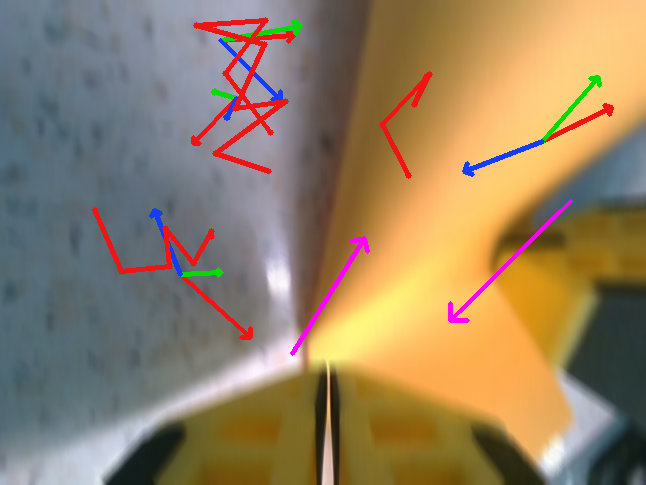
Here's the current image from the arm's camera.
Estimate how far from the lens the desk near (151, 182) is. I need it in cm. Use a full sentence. Along the camera's viewing axis, the desk near (151, 182) is 7.4 centimeters out.
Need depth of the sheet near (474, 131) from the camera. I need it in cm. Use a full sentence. The scene depth at the sheet near (474, 131) is 10.9 centimeters.
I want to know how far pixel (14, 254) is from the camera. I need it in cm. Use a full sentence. The z-distance from the camera to pixel (14, 254) is 6.6 centimeters.
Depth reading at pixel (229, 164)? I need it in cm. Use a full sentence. The depth of pixel (229, 164) is 8.1 centimeters.
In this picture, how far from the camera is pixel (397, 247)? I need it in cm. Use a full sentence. Looking through the camera, pixel (397, 247) is about 11.3 centimeters away.
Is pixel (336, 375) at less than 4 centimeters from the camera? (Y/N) N
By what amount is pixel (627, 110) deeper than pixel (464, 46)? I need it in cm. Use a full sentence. The depth of pixel (627, 110) exceeds that of pixel (464, 46) by 6.2 centimeters.
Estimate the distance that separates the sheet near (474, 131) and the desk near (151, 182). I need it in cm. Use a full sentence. In the real scene, the sheet near (474, 131) and the desk near (151, 182) are separated by 8.5 centimeters, point to point.
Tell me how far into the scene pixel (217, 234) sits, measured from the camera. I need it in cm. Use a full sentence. Pixel (217, 234) sits 8.4 centimeters from the camera.
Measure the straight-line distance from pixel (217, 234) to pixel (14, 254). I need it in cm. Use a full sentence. Between pixel (217, 234) and pixel (14, 254), the distance is 3.5 centimeters.
